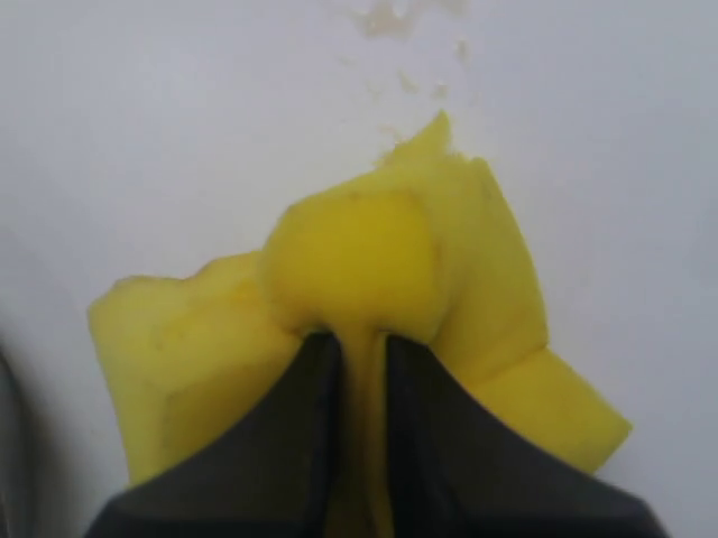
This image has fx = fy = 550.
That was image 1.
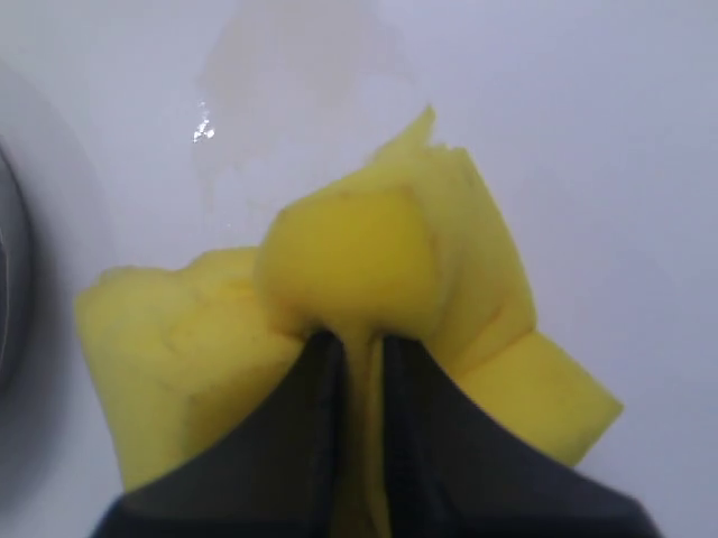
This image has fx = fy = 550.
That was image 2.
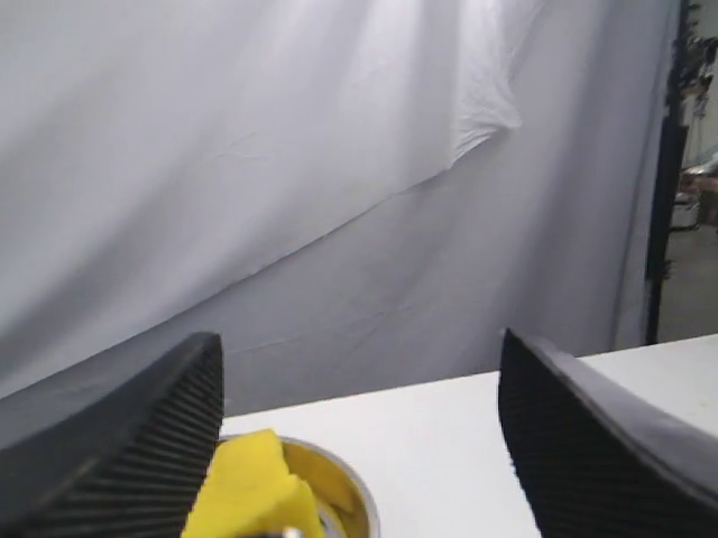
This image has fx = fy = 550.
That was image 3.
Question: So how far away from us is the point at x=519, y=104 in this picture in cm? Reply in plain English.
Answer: Looks like 107.7 centimeters.

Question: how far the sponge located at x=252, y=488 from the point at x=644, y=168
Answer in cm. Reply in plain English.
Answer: The distance is about 114.6 centimeters.

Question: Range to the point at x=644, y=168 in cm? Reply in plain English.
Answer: I'd say 123.0 centimeters.

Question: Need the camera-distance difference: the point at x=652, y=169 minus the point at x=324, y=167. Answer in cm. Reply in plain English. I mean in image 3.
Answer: The point at x=652, y=169 sits 26.2 centimeters further back.

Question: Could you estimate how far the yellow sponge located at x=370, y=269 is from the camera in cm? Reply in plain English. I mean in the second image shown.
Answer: 10.7 centimeters, roughly.

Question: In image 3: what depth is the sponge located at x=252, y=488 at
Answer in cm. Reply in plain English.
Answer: 39.6 centimeters.

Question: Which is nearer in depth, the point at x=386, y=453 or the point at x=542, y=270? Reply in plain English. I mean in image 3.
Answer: The nearer one is the point at x=386, y=453.

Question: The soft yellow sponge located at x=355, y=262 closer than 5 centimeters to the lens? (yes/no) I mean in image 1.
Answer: No

